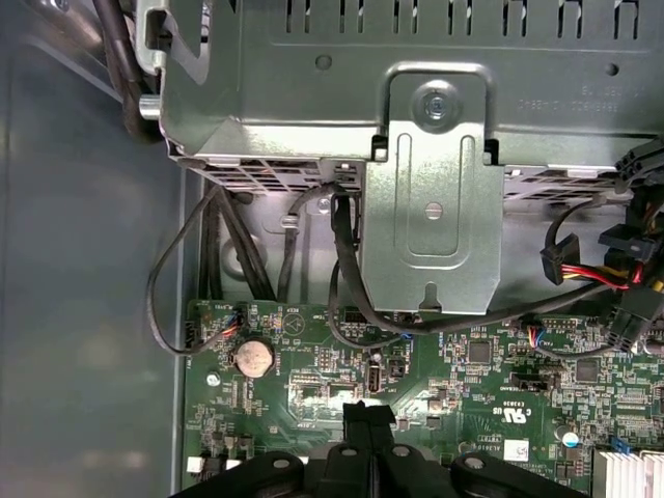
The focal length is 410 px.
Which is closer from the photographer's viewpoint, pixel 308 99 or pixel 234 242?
pixel 308 99

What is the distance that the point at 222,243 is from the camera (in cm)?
24.4

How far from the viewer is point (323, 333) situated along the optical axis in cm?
22.6

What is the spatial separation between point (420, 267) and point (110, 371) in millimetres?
127

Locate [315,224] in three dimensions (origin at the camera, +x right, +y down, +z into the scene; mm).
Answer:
(-9, -17, 240)

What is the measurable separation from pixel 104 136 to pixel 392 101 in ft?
0.35

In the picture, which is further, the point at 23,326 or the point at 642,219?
the point at 642,219

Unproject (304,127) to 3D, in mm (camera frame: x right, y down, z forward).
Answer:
(-10, -45, 145)

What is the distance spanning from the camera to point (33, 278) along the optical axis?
119 mm

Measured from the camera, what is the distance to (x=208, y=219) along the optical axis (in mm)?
241

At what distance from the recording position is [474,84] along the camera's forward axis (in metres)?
0.14

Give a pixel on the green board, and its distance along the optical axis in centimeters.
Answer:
(467,389), 22.2 centimeters

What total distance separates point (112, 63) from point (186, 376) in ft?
0.53

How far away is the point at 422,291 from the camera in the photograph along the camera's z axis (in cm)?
14.2

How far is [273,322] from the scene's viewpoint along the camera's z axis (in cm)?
22.7

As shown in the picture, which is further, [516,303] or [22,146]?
[516,303]

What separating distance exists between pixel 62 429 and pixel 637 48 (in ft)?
0.76

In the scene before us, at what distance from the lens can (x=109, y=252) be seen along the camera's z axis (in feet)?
0.52
